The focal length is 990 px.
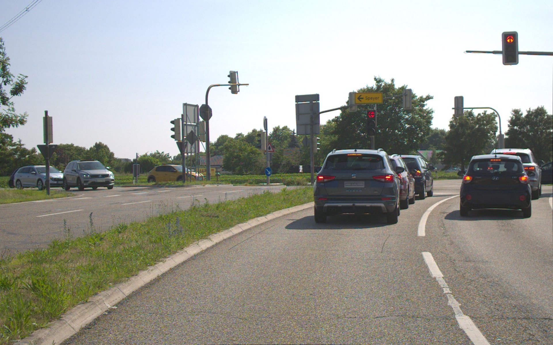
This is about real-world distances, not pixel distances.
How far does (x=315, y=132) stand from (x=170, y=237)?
183 feet

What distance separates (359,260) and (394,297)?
11.6ft

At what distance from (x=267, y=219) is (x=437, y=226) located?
3.65 metres

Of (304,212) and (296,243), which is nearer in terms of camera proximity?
(296,243)

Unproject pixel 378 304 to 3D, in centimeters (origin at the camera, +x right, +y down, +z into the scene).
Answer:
(103, 134, 977)

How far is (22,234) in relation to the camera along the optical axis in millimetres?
17725

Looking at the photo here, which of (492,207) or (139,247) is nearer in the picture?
(139,247)

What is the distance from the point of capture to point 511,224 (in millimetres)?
20459

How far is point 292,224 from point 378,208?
5.91ft

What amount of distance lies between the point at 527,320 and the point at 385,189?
38.1ft

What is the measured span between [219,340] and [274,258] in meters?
6.10

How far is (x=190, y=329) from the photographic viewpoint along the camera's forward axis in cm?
830

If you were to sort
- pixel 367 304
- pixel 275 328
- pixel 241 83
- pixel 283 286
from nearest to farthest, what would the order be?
1. pixel 275 328
2. pixel 367 304
3. pixel 283 286
4. pixel 241 83

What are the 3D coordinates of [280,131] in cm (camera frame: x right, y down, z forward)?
(47, -272, 7157)

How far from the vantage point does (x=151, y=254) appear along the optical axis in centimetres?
1277

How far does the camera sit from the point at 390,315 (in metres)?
9.22

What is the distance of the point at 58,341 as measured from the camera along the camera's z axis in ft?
25.1

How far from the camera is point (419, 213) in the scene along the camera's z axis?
24015 millimetres

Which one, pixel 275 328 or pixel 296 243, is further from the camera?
pixel 296 243

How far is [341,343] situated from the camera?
7.76m

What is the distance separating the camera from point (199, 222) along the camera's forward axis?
60.0 feet

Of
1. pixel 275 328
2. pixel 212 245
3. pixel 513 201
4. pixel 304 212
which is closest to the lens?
pixel 275 328

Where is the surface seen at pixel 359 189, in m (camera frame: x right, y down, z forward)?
(1.76, 0.43, 20.52)
